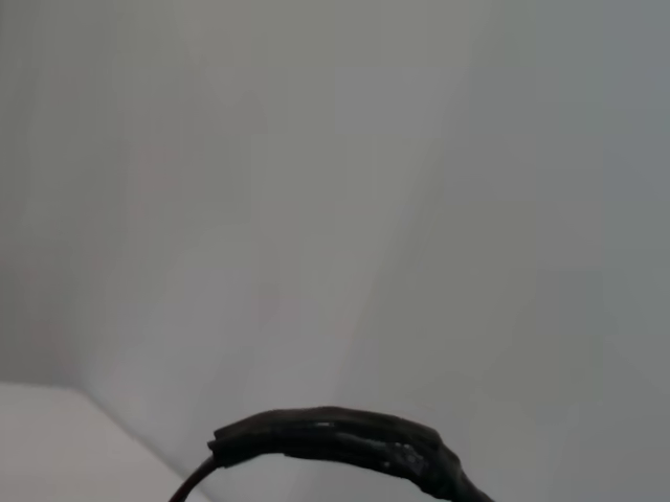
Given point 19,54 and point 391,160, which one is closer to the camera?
point 391,160

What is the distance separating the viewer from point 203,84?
77.7 centimetres

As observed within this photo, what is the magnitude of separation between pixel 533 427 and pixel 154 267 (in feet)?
1.65

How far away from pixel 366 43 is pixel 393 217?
18.0 cm

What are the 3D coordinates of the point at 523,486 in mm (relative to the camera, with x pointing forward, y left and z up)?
(458, -130, -168)

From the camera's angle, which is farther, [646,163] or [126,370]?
[126,370]

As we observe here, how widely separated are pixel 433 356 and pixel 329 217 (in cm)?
17.7

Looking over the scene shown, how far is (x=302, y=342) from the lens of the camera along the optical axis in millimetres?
613

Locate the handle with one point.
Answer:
(335, 440)

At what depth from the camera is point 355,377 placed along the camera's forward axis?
1.860 feet

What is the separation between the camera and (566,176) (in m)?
0.47

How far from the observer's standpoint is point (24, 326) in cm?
97.2

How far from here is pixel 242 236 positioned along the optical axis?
691 mm

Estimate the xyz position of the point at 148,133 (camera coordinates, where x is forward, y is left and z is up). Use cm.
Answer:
(83.5, 25.4, 15.6)

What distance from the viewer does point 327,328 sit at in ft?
1.95

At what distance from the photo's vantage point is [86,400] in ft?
2.63

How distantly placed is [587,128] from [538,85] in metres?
0.06

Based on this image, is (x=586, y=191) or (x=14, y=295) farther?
(x=14, y=295)
